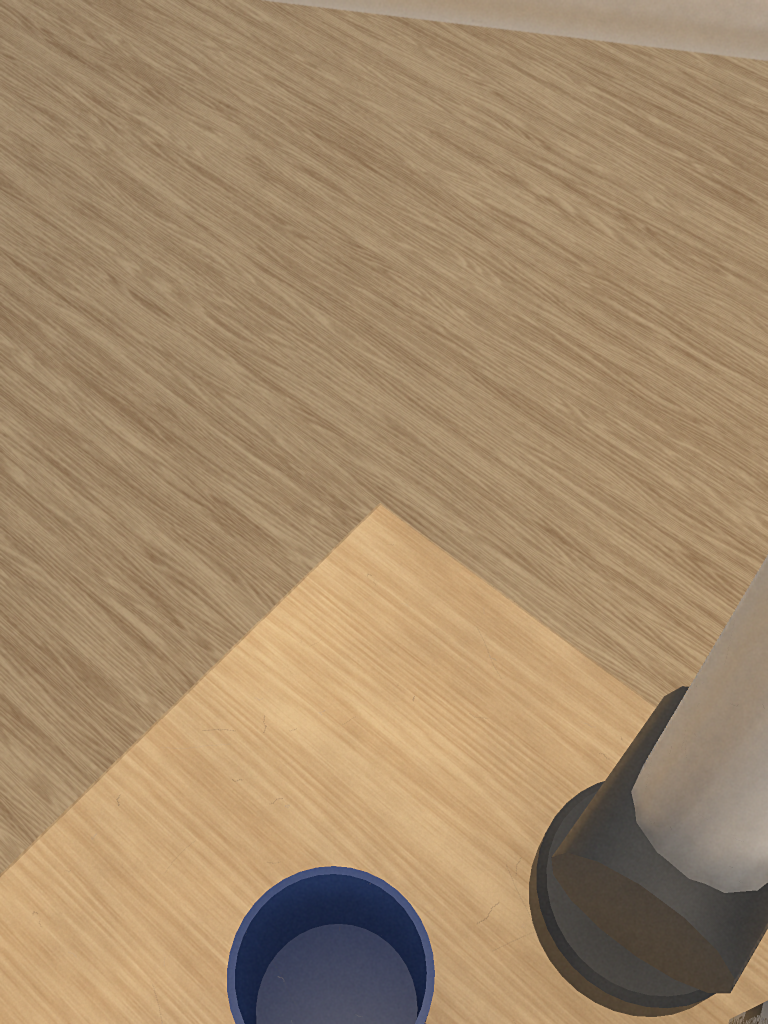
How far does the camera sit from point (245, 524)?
1660mm

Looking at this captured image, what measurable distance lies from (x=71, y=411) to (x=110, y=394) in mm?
66

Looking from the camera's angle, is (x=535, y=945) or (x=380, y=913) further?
(x=535, y=945)

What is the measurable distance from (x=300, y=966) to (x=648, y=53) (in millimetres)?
2140

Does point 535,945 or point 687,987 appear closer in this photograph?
point 687,987

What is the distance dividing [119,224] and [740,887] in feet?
5.954

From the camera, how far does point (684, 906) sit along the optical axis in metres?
0.375

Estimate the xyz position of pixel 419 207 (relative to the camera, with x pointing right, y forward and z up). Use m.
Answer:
(0.063, 2.007, 0.543)

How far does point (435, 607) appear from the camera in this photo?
598 millimetres

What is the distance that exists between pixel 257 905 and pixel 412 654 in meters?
0.186

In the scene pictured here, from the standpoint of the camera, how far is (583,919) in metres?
0.482

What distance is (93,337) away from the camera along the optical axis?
1.842 metres

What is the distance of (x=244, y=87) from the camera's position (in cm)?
217.0

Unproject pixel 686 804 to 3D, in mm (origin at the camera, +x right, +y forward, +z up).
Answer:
(93, 345, -90)

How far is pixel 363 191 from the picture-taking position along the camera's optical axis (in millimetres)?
2026

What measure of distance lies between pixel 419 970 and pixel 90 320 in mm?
1575

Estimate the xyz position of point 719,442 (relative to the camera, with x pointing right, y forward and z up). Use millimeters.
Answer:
(521, 1748, 108)

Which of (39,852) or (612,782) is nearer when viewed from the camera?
(612,782)

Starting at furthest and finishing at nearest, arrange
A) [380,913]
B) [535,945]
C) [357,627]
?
[357,627] > [535,945] > [380,913]

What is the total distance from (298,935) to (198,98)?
6.368ft

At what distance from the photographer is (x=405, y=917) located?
43.3 centimetres

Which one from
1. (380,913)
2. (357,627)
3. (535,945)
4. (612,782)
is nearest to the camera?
(612,782)

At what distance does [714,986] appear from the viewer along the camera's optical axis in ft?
1.318
